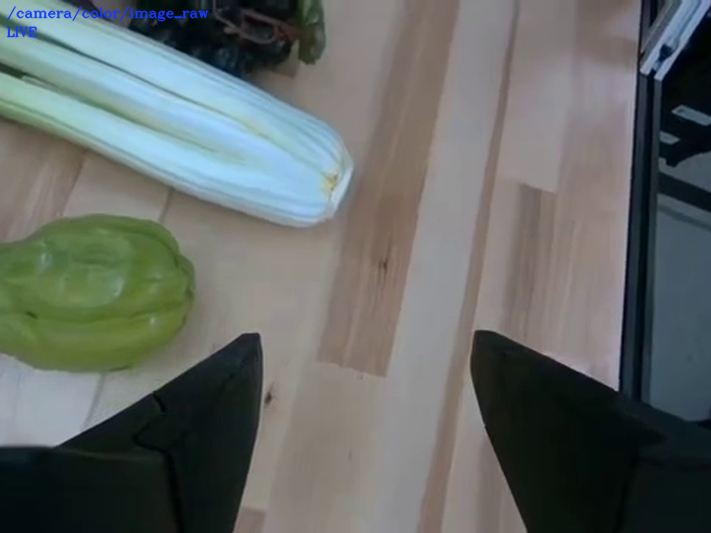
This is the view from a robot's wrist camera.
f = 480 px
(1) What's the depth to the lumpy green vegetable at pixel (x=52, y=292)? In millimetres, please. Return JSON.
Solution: {"result_mm": 163}
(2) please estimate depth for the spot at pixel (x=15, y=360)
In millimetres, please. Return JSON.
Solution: {"result_mm": 203}
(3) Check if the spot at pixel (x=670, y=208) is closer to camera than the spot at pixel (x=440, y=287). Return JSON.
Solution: {"result": false}
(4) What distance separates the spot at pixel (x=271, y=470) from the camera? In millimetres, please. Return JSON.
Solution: {"result_mm": 225}
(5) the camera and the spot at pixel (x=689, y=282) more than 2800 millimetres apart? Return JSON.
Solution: {"result": false}
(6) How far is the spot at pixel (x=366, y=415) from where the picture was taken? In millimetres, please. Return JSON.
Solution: {"result_mm": 245}
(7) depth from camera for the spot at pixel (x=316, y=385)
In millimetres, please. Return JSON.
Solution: {"result_mm": 241}
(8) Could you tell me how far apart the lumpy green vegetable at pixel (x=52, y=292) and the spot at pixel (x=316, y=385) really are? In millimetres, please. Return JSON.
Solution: {"result_mm": 128}
